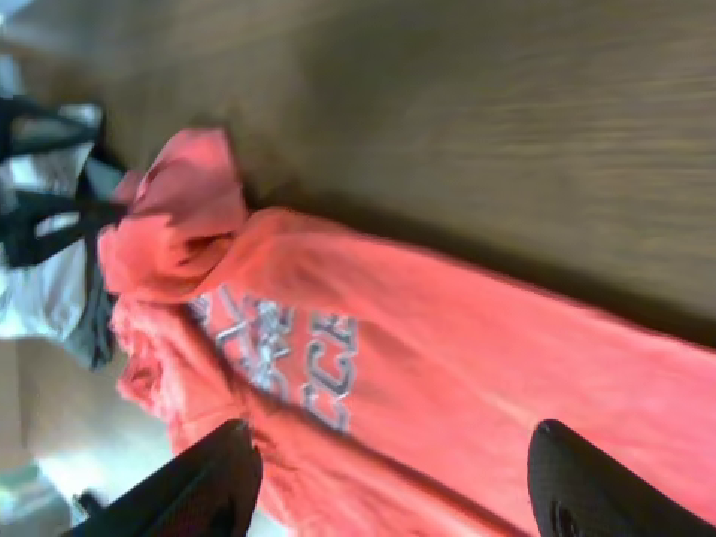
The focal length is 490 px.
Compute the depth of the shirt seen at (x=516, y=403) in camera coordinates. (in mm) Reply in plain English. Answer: Measured from the camera, the shirt seen at (x=516, y=403) is 244 millimetres away.
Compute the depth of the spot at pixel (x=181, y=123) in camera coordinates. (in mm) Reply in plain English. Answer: Measured from the camera, the spot at pixel (x=181, y=123) is 493 millimetres away.
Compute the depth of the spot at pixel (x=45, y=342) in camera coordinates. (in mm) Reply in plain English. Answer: Measured from the camera, the spot at pixel (x=45, y=342) is 868 millimetres away.
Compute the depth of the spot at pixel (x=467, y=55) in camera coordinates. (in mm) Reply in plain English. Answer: Measured from the camera, the spot at pixel (x=467, y=55) is 269 millimetres away.
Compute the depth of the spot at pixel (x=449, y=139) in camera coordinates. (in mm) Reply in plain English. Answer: Measured from the camera, the spot at pixel (x=449, y=139) is 281 millimetres away.
